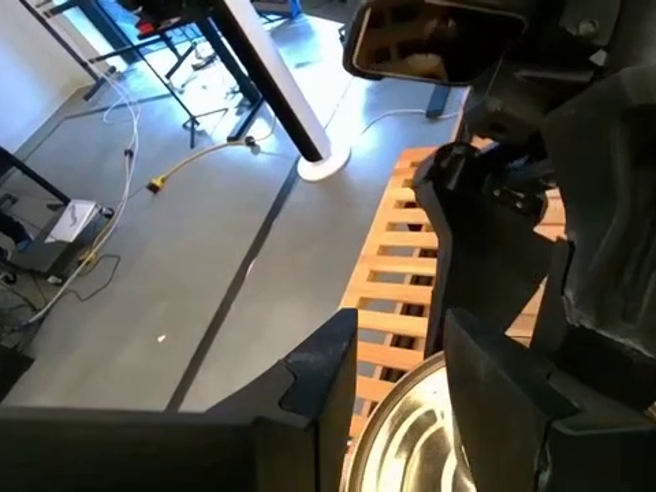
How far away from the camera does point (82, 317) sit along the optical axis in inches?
92.69

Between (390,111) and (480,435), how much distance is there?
7.509ft

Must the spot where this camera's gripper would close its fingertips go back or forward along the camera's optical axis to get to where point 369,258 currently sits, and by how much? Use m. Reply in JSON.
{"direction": "forward", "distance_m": 0.281}

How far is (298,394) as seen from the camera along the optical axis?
0.064 m

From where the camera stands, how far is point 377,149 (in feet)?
6.866

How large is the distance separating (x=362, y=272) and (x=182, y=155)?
2767 millimetres

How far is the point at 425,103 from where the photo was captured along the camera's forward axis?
213.6 cm

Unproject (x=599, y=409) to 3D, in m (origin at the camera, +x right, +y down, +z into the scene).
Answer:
(0.037, 0.022, 0.057)

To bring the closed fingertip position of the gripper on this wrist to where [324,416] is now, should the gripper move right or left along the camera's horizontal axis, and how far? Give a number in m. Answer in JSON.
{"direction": "left", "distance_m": 0.019}

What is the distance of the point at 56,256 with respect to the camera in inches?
103.91

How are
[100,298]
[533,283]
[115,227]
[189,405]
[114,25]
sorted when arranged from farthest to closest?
[114,25], [115,227], [100,298], [189,405], [533,283]

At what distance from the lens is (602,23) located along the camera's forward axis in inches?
3.67

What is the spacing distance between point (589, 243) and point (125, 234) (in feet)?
9.362

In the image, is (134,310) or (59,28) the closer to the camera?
(134,310)

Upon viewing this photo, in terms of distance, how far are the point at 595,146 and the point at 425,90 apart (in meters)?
2.296

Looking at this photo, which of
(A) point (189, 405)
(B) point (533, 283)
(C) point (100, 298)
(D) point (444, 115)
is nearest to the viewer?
(B) point (533, 283)

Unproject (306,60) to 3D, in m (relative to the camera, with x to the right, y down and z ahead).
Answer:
(-0.135, -1.225, 2.947)

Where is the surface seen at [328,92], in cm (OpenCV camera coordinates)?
(0.8, -90.2, 260.7)

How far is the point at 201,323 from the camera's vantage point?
6.355 ft

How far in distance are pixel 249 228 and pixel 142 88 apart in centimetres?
250.7

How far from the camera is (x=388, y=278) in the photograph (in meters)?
0.378

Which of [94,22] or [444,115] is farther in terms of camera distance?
[94,22]

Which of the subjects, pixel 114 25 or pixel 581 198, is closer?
pixel 581 198

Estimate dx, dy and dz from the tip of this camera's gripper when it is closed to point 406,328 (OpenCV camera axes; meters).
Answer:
(0.041, 0.043, 0.224)

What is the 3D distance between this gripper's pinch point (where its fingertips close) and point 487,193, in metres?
0.074

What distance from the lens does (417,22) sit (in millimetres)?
118

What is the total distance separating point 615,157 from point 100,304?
2601 millimetres
